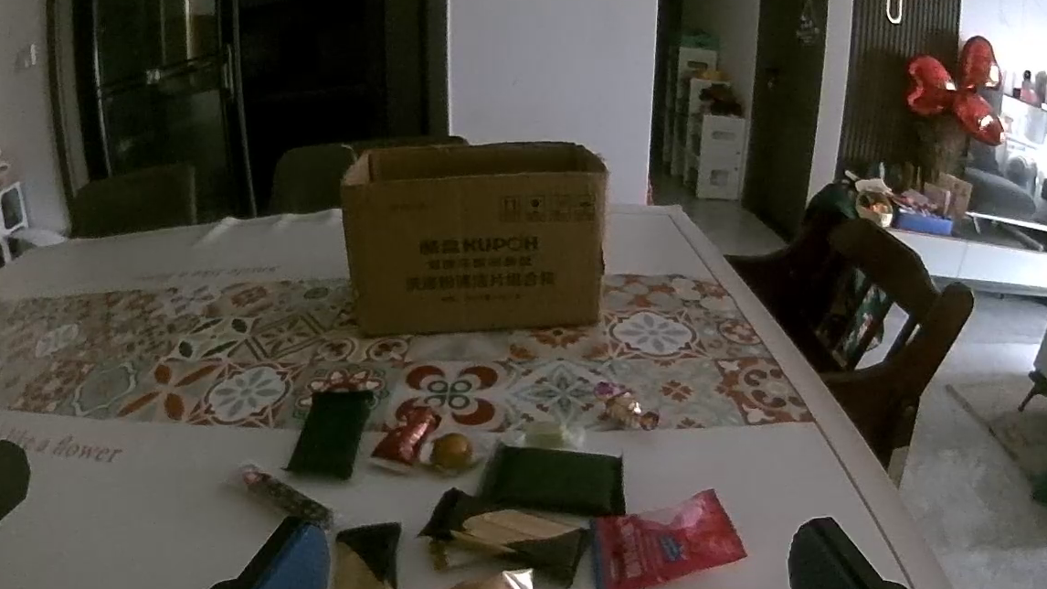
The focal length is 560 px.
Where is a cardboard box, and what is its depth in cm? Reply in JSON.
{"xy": [461, 236], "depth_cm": 46.7}
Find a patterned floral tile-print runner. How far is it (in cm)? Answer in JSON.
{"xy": [243, 356], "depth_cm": 47.8}
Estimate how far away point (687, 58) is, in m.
3.748
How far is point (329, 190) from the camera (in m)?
0.891
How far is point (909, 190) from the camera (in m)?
2.241
